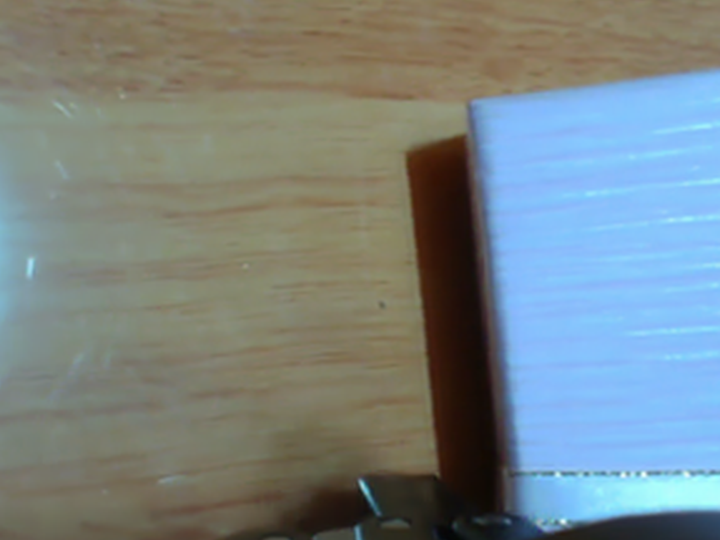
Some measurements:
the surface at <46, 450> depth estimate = 21.2 cm.
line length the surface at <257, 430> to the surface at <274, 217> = 4.4 cm.
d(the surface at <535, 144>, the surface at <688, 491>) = 6.8 cm.
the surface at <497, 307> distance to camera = 22.0 cm.
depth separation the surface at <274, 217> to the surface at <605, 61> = 3.8 cm.
